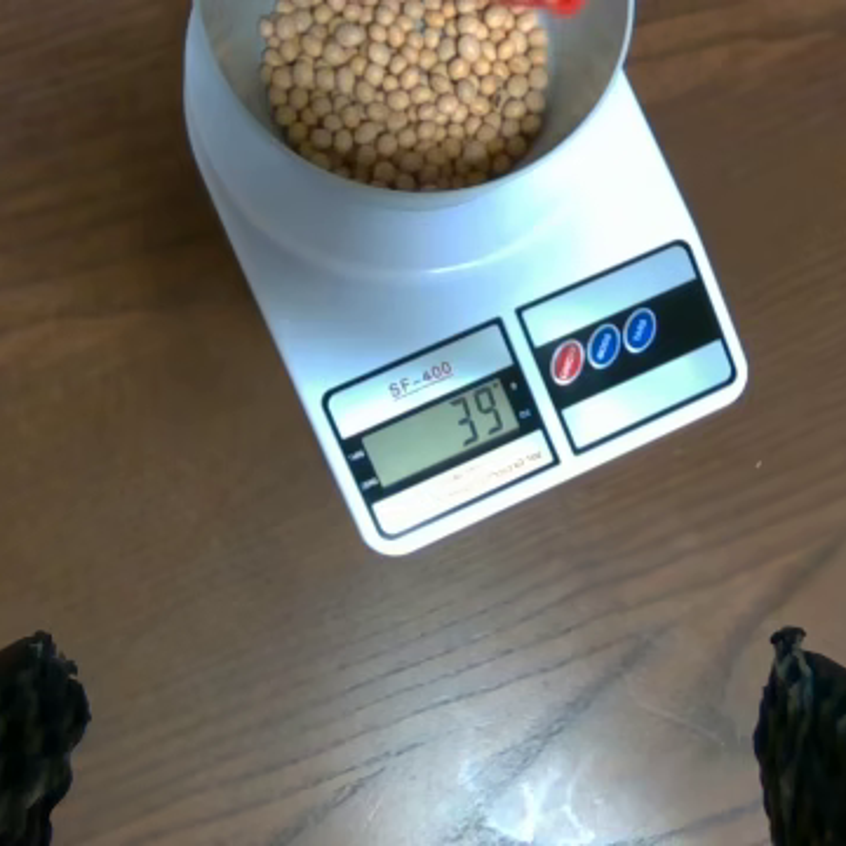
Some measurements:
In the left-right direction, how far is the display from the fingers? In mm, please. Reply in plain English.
About 15 mm to the right.
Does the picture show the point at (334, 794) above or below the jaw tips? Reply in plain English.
In the picture, the point at (334, 794) is below the jaw tips.
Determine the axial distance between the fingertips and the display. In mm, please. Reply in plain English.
167 mm along the approach axis.
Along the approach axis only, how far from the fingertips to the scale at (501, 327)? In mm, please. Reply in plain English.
180 mm forward.
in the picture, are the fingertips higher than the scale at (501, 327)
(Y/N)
N.
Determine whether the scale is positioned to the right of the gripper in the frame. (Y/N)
Y
